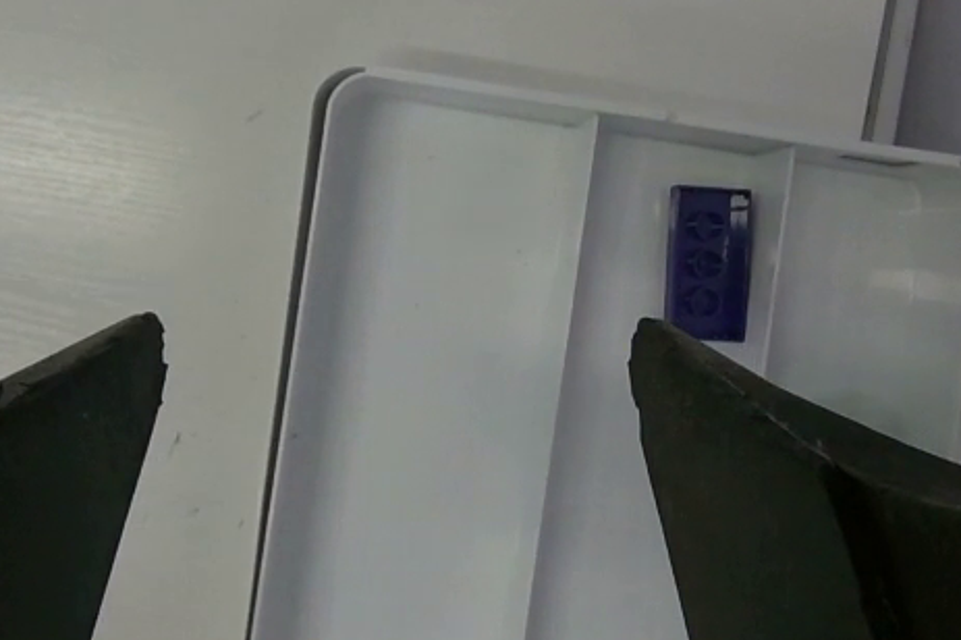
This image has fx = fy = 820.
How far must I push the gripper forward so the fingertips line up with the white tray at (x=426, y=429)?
7.6 cm
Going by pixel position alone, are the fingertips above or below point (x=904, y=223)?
below
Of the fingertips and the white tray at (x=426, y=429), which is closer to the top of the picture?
the fingertips
